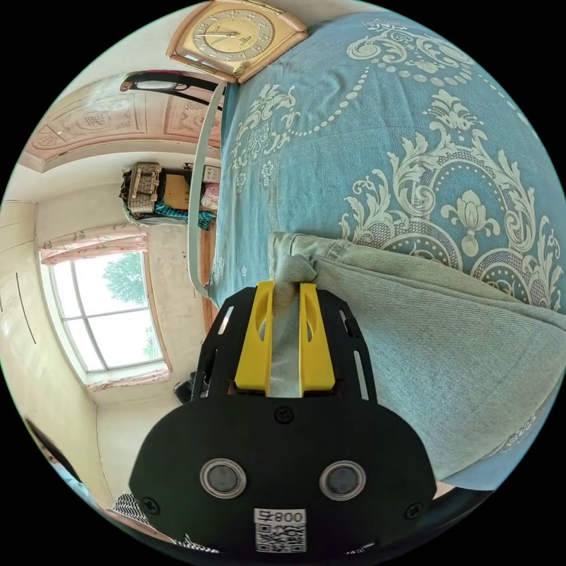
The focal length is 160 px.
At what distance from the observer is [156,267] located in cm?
185.1

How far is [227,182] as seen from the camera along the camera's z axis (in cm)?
36.9

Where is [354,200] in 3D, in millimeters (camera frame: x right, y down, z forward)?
(75, -95, 152)

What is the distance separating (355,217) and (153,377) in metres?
3.679

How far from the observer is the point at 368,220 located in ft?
0.478

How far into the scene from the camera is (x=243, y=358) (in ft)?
0.225

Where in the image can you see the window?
(109, 313)

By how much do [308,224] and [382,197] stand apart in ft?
0.326

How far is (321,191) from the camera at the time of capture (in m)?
0.182

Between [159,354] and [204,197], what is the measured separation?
2760 mm

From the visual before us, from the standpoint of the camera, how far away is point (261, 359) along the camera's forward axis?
0.069m

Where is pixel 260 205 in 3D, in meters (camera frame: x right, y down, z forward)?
(-0.043, -0.154, 0.280)

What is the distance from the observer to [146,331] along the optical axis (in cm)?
212.9

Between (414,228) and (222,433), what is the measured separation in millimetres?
182

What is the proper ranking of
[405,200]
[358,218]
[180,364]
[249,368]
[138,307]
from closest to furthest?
[249,368], [405,200], [358,218], [138,307], [180,364]

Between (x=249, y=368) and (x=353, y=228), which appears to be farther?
(x=353, y=228)

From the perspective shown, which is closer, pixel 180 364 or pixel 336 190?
pixel 336 190

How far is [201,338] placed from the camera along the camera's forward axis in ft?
8.680
